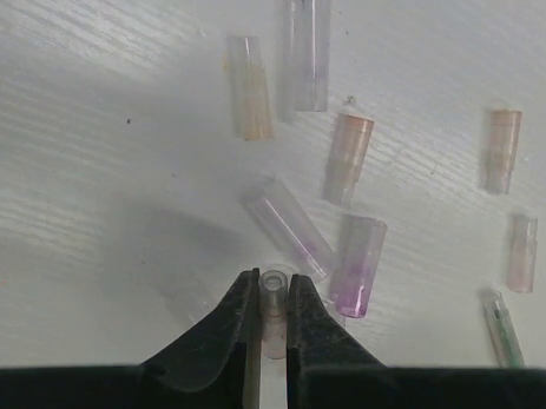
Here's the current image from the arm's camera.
What's the actual width across the small translucent pen cap near (247,66)?
1.2 cm
What does the small translucent pen cap near (247,66) measure lengthwise?
3.4 cm
